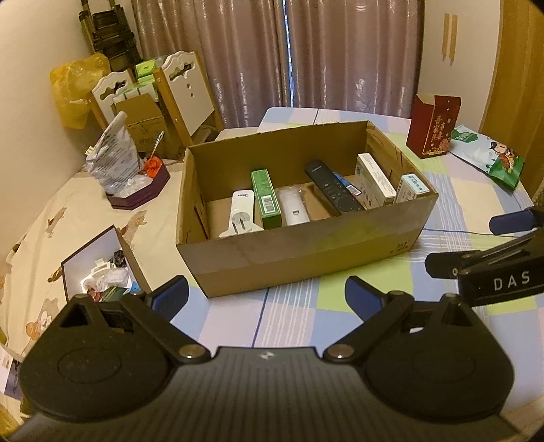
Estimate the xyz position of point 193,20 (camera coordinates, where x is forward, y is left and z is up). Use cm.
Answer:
(123.8, 47.5, 127.5)

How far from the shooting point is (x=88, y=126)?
1185mm

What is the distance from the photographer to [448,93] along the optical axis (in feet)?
2.774

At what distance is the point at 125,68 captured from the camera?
1406mm

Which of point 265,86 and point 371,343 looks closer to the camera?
point 371,343

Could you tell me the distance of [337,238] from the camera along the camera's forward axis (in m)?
0.301

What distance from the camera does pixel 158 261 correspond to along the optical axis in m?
0.747

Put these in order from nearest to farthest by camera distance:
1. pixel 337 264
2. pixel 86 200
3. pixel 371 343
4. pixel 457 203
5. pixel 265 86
pixel 371 343
pixel 337 264
pixel 457 203
pixel 86 200
pixel 265 86

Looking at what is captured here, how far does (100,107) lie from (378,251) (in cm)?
135.9

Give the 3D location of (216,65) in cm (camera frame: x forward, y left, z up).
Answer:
(145.4, 33.4, 100.7)

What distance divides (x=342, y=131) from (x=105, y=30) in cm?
177.6

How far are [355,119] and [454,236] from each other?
1.493 ft

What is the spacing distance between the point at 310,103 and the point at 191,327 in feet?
5.269

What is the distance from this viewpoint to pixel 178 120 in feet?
3.387

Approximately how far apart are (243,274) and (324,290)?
120mm

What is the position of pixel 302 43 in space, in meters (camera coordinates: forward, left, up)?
(1.272, -0.216, 1.056)

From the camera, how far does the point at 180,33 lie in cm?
134.5

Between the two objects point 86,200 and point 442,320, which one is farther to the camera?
point 86,200

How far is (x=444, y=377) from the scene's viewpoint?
1.59 inches

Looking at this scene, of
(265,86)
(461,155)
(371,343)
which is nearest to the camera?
(371,343)

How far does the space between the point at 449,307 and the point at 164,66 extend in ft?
3.873

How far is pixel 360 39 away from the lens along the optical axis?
1.170m

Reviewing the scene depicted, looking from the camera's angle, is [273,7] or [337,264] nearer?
[337,264]
